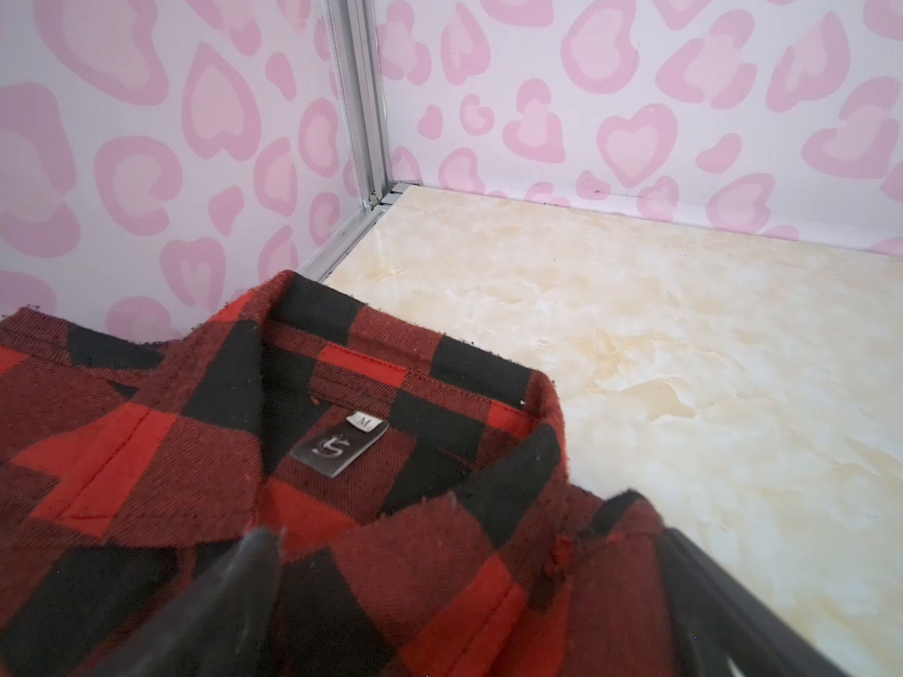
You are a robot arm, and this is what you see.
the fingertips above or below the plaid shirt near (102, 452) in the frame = below
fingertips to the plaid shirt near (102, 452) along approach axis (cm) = 3.4
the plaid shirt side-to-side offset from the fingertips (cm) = left by 11.4
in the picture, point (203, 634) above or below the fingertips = below
